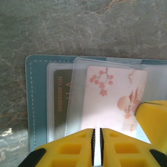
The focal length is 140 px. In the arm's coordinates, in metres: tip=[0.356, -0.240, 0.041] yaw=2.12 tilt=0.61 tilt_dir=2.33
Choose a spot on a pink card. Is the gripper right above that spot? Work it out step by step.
Pink card: pixel (111, 100)
Going straight down, the gripper lands at: (83, 120)
Error right in the image ~ 0.026 m
Error up in the image ~ 0.011 m
Image right, in the arm's axes = (cos(yaw), sin(yaw)) = (cos(2.12), sin(2.12)) = (-0.522, 0.853)
Image up, in the arm's axes = (-sin(yaw), cos(yaw)) = (-0.853, -0.522)
Move = error right * image right + error up * image up = 0.026 * (-0.522, 0.853) + 0.011 * (-0.853, -0.522) = (-0.023, 0.016) m
New position = tip + move = (0.356, -0.240) + (-0.023, 0.016) = (0.333, -0.224) m
Distance to move = sqrt((-0.023)**2 + 0.016**2) = 0.028 m
Lined up (within 0.02 m)? 0.028 >= 0.02, so no
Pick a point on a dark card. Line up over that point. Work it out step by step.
Dark card: pixel (60, 100)
Going straight down, the gripper lands at: (83, 120)
Error right in the image ~ -0.014 m
Error up in the image ~ 0.021 m
Image right, in the arm's axes = (cos(yaw), sin(yaw)) = (cos(2.12), sin(2.12)) = (-0.522, 0.853)
Image up, in the arm's axes = (-sin(yaw), cos(yaw)) = (-0.853, -0.522)
Move = error right * image right + error up * image up = -0.014 * (-0.522, 0.853) + 0.021 * (-0.853, -0.522) = (-0.011, -0.023) m
New position = tip + move = (0.356, -0.240) + (-0.011, -0.023) = (0.345, -0.263) m
Distance to move = sqrt((-0.011)**2 + (-0.023)**2) = 0.025 m
Lined up to begin with (within 0.02 m)? 0.025 >= 0.02, so no
